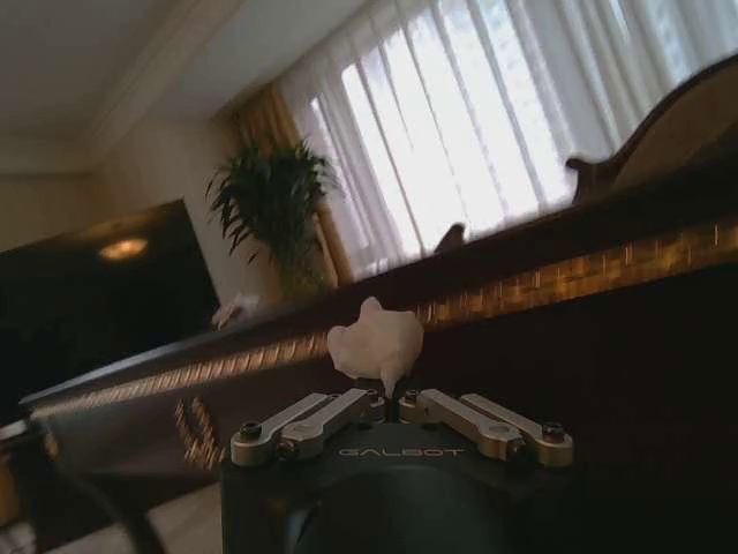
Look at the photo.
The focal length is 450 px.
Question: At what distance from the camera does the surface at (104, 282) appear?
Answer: approx. 257.3cm

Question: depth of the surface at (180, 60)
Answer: approx. 243.7cm

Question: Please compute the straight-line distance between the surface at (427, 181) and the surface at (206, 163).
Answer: approx. 156.0cm

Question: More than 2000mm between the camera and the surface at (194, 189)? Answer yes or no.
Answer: yes

